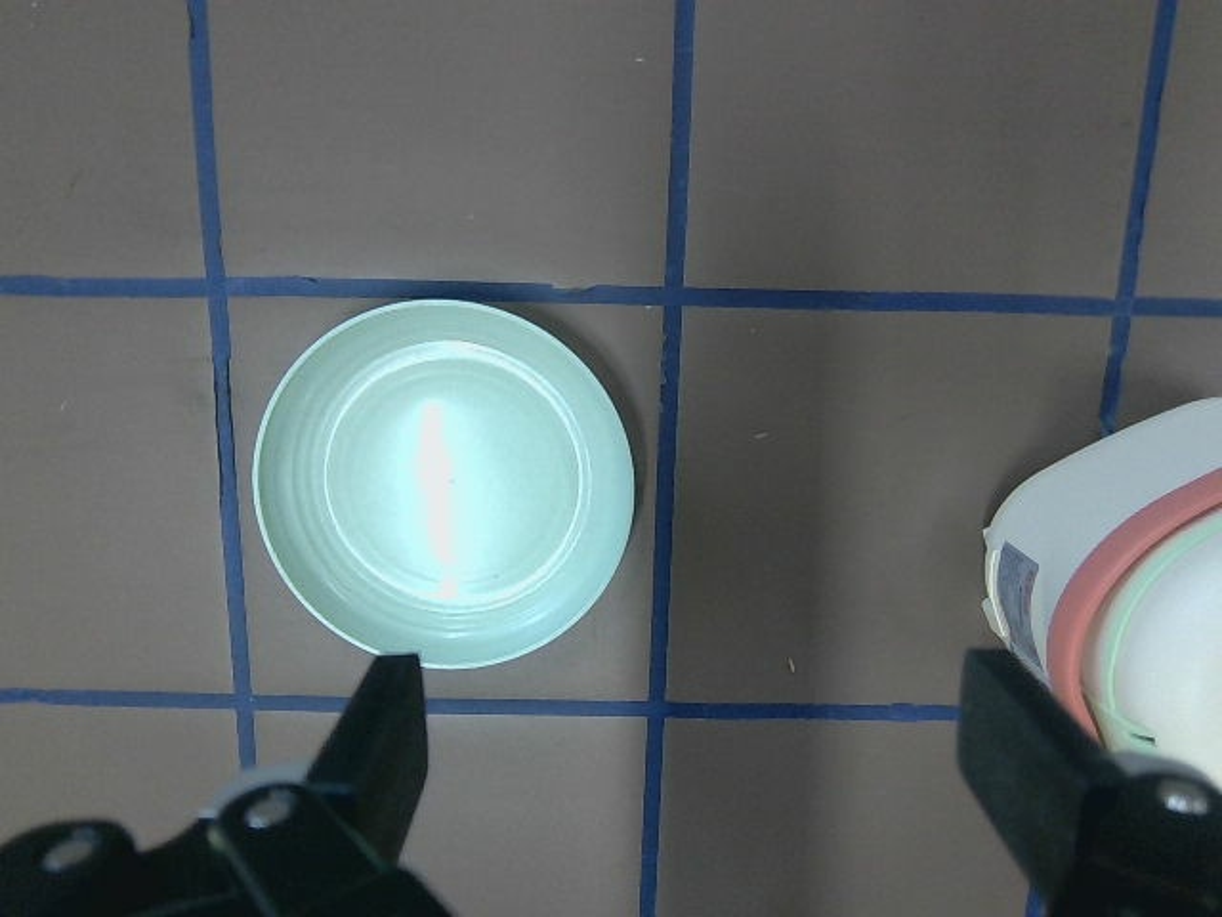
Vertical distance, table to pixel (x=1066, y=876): 38 centimeters
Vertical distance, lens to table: 48 centimeters
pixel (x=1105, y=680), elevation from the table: 16 centimeters
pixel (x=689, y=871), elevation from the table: 0 centimeters
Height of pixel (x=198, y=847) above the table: 38 centimeters
